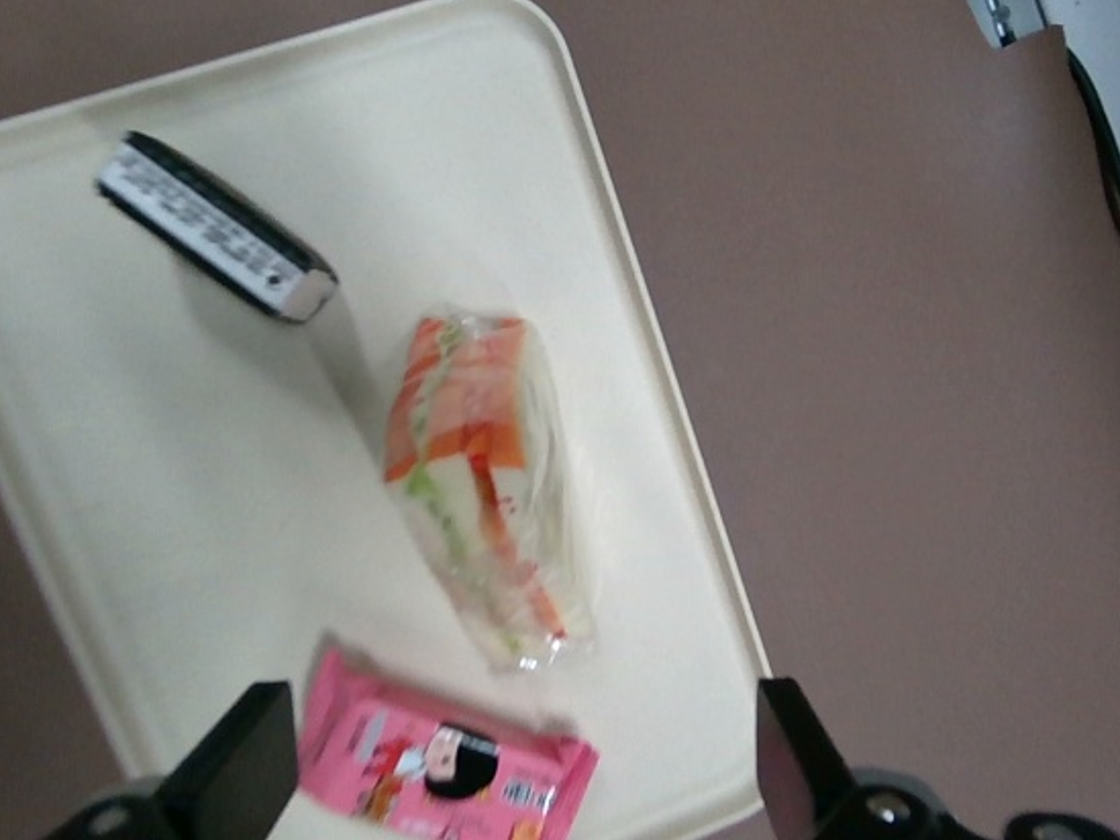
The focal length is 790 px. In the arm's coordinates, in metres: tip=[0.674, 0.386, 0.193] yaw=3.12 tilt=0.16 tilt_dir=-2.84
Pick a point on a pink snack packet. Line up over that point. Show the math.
Pink snack packet: at (398, 757)
Spot straight below the gripper: (506, 559)
Error right in the picture ≈ -0.042 m
Error up in the picture ≈ -0.090 m
Picture right, in the arm's axes = (cos(yaw), sin(yaw)) = (cos(3.12), sin(3.12)) = (-1.000, 0.022)
Picture up, in the arm's axes = (-sin(yaw), cos(yaw)) = (-0.022, -1.000)
Move = error right * picture right + error up * picture up = -0.042 * (-1.000, 0.022) + (-0.090) * (-0.022, -1.000) = (0.044, 0.089) m
Target = tip + move = (0.674, 0.386) + (0.044, 0.089) = (0.718, 0.475) m
Length of the move = sqrt(0.044^2 + 0.089^2) = 0.099 m
Lined up to begin with (within 0.02 m)? 0.099 >= 0.02, so no
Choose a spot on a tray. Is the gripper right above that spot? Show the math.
Tray: at (180, 445)
Spot straight below the gripper: (506, 559)
Error right in the picture ≈ -0.127 m
Error up in the picture ≈ 0.032 m
Picture right, in the arm's axes = (cos(yaw), sin(yaw)) = (cos(3.12), sin(3.12)) = (-1.000, 0.022)
Picture up, in the arm's axes = (-sin(yaw), cos(yaw)) = (-0.022, -1.000)
Move = error right * picture right + error up * picture up = -0.127 * (-1.000, 0.022) + 0.032 * (-0.022, -1.000) = (0.126, -0.035) m
Target = tip + move = (0.674, 0.386) + (0.126, -0.035) = (0.800, 0.351) m
Length of the move = sqrt(0.126^2 + (-0.035)^2) = 0.131 m
Lined up (within 0.02 m)? 0.131 >= 0.02, so no
